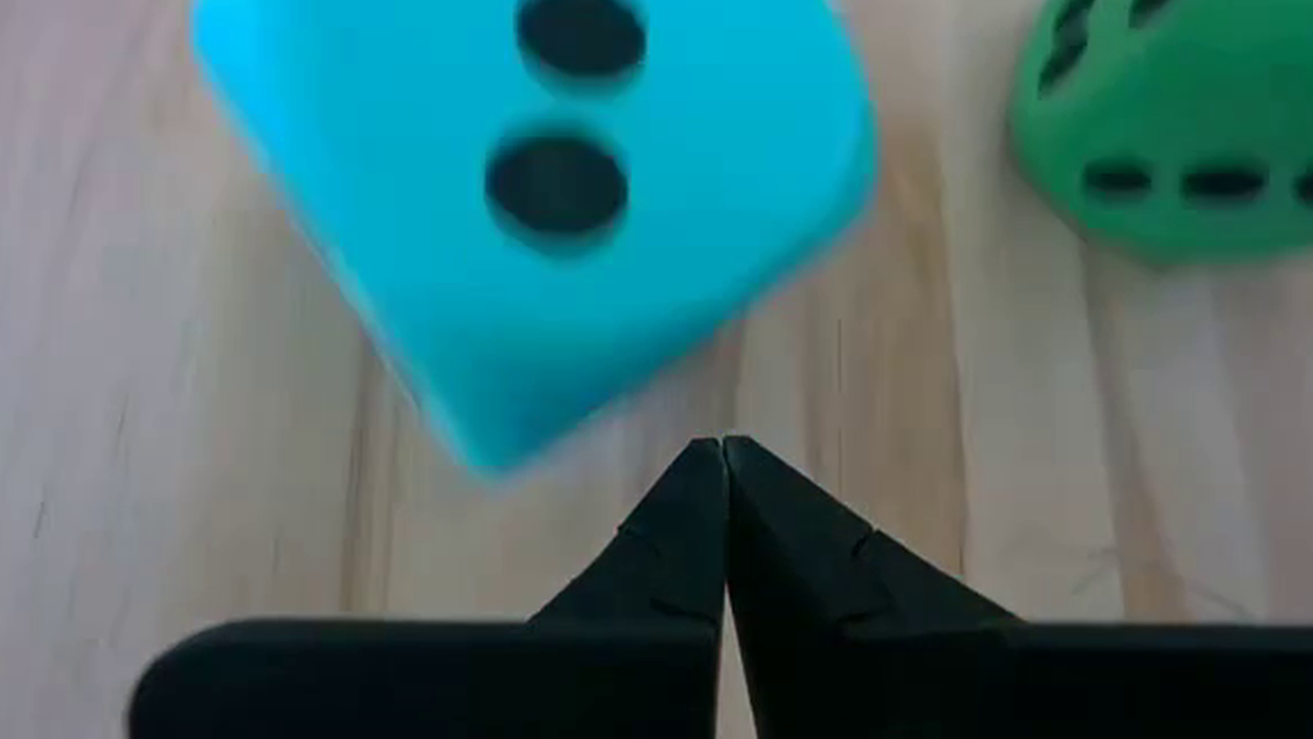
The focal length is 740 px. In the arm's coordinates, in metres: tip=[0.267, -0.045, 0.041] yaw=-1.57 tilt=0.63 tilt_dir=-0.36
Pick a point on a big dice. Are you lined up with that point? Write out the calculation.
Big dice: pixel (545, 99)
Where the gripper would land, going straight down: (639, 480)
Gap right in the picture ≈ -0.030 m
Gap up in the picture ≈ 0.041 m
Picture right, in the arm's axes = (cos(yaw), sin(yaw)) = (cos(-1.57), sin(-1.57)) = (0.001, -1.000)
Picture up, in the arm's axes = (-sin(yaw), cos(yaw)) = (1.000, 0.001)
Move = gap right × picture right + gap up × picture up = -0.030 × (0.001, -1.000) + 0.041 × (1.000, 0.001) = (0.041, 0.030) m
Goal = tip + move = (0.267, -0.045) + (0.041, 0.030) = (0.308, -0.015) m
Length of the move = √(0.041² + 0.030²) = 0.051 m
Lined up (within 0.02 m)? 0.051 ≥ 0.02, so no
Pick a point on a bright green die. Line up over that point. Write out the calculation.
Bright green die: pixel (1193, 110)
Where the gripper would land, going straight down: (639, 480)
Gap right in the picture ≈ 0.112 m
Gap up in the picture ≈ 0.078 m
Picture right, in the arm's axes = (cos(yaw), sin(yaw)) = (cos(-1.57), sin(-1.57)) = (0.001, -1.000)
Picture up, in the arm's axes = (-sin(yaw), cos(yaw)) = (1.000, 0.001)
Move = gap right × picture right + gap up × picture up = 0.112 × (0.001, -1.000) + 0.078 × (1.000, 0.001) = (0.078, -0.112) m
Goal = tip + move = (0.267, -0.045) + (0.078, -0.112) = (0.345, -0.157) m
Length of the move = √(0.078² + (-0.112)²) = 0.136 m
Lined up already (within 0.02 m)? 0.136 ≥ 0.02, so no
